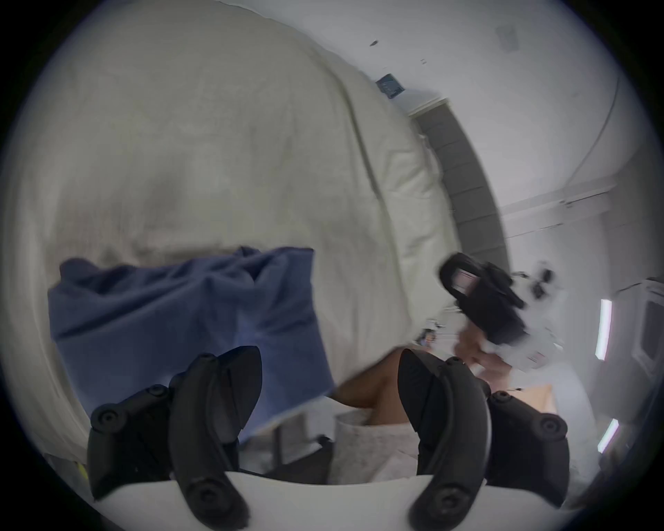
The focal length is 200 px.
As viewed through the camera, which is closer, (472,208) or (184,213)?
(184,213)

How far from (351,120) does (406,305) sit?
18.66 inches

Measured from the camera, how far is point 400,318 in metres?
0.393

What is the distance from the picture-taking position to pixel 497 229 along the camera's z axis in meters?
0.747

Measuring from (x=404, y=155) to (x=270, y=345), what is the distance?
0.778 m

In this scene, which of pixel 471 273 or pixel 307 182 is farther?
pixel 307 182

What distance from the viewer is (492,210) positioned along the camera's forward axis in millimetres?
755

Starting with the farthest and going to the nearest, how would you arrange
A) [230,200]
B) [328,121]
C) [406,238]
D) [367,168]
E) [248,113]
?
[406,238] → [367,168] → [328,121] → [248,113] → [230,200]

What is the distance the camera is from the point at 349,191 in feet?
1.105

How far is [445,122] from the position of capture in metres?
0.872

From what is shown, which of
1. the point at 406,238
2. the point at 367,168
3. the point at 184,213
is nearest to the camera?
the point at 184,213

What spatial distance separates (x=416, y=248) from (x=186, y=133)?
55.3 centimetres

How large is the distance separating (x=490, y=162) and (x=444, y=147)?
3.521 ft

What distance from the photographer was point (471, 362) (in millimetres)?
202

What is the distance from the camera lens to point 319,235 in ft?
0.865

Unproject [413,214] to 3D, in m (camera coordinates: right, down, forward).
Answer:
(0.257, -0.165, 0.579)

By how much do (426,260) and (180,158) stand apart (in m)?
0.631

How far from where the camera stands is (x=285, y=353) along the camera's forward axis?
0.192m

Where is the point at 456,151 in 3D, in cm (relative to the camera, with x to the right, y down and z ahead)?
(70.9, -65.5, 84.9)

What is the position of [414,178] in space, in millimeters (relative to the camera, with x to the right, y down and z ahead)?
(315, -337, 665)

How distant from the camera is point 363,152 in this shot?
410mm

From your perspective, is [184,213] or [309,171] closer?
[184,213]

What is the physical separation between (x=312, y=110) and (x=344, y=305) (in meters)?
0.372
